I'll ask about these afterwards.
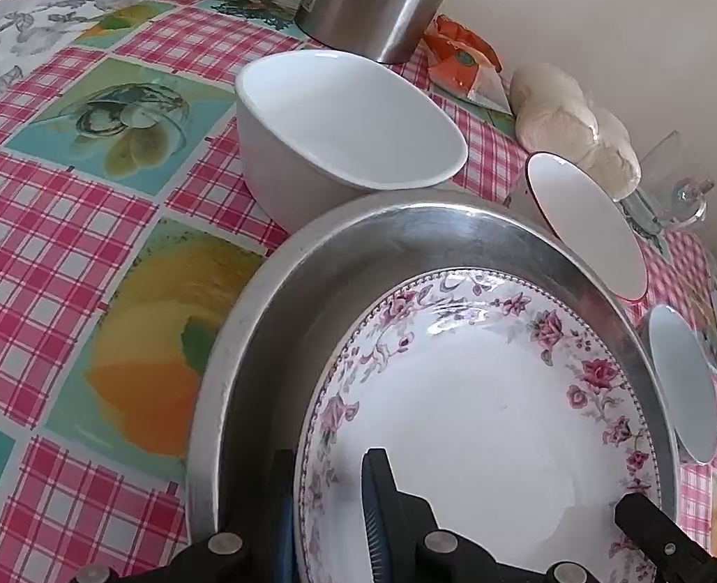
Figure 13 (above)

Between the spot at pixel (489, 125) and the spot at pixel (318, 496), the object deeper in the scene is the spot at pixel (489, 125).
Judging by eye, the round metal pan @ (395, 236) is 15.7 cm from the camera.
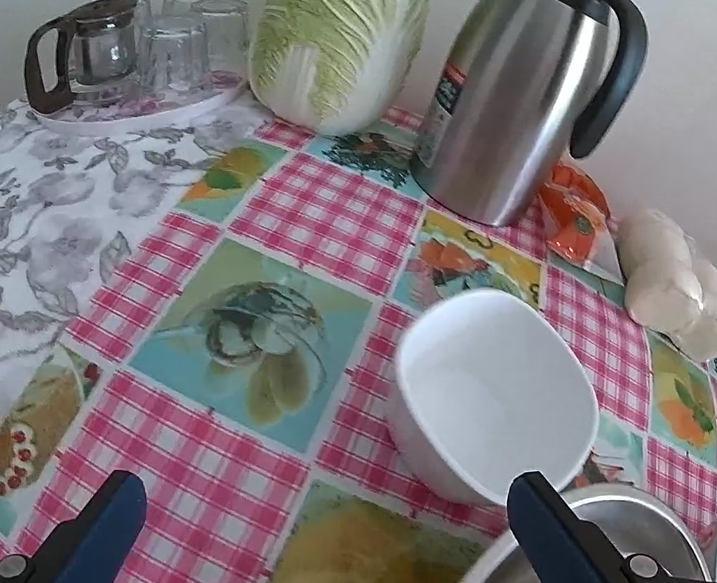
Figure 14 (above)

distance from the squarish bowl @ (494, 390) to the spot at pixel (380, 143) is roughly 27.6 cm
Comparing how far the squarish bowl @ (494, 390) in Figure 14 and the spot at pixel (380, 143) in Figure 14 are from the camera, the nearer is the squarish bowl @ (494, 390) in Figure 14.
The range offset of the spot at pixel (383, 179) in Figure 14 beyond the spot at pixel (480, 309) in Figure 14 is 14.9 cm.
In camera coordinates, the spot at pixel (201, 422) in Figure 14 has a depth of 20.8 cm.
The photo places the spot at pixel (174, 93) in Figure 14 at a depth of 37.1 cm.
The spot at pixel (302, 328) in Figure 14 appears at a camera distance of 26.1 cm.
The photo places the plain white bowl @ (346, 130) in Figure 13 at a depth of 25.5 cm.
